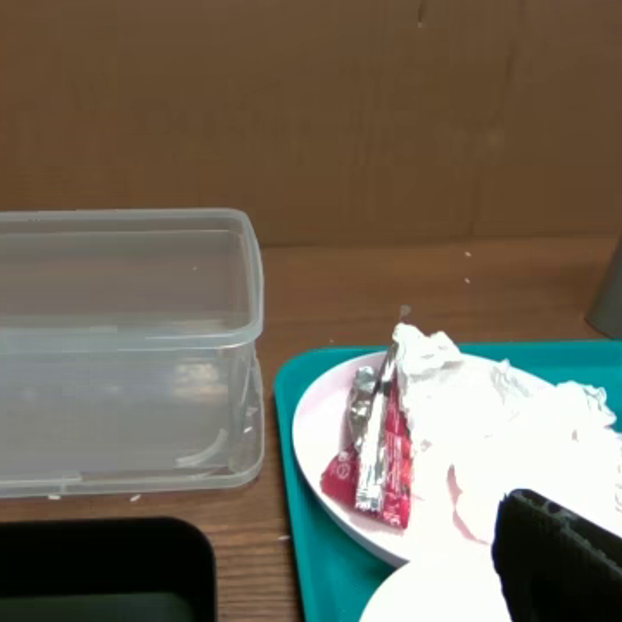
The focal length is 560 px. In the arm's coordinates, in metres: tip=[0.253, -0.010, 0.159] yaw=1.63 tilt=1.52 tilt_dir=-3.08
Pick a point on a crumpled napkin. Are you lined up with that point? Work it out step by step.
Crumpled napkin: at (505, 415)
Spot straight below the gripper: below the picture
Error right in the picture: about 0.162 m
Error up in the picture: about 0.191 m
Picture right, in the arm's axes = (cos(yaw), sin(yaw)) = (cos(1.63), sin(1.63)) = (-0.059, 0.998)
Picture up, in the arm's axes = (-sin(yaw), cos(yaw)) = (-0.998, -0.059)
Move = error right * picture right + error up * picture up = 0.162 * (-0.059, 0.998) + 0.191 * (-0.998, -0.059) = (-0.200, 0.150) m
Target = tip + move = (0.253, -0.010) + (-0.200, 0.150) = (0.053, 0.140) m
Distance to move = sqrt((-0.200)^2 + 0.150^2) = 0.250 m
Lined up (within 0.02 m)? 0.250 >= 0.02, so no
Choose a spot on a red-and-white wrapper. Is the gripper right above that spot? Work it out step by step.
Red-and-white wrapper: at (374, 453)
Spot straight below the gripper: below the picture
Error right in the picture: about 0.076 m
Error up in the picture: about 0.155 m
Picture right, in the arm's axes = (cos(yaw), sin(yaw)) = (cos(1.63), sin(1.63)) = (-0.059, 0.998)
Picture up, in the arm's axes = (-sin(yaw), cos(yaw)) = (-0.998, -0.059)
Move = error right * picture right + error up * picture up = 0.076 * (-0.059, 0.998) + 0.155 * (-0.998, -0.059) = (-0.159, 0.067) m
Target = tip + move = (0.253, -0.010) + (-0.159, 0.067) = (0.094, 0.057) m
Distance to move = sqrt((-0.159)^2 + 0.067^2) = 0.173 m
Lined up (within 0.02 m)? 0.173 >= 0.02, so no
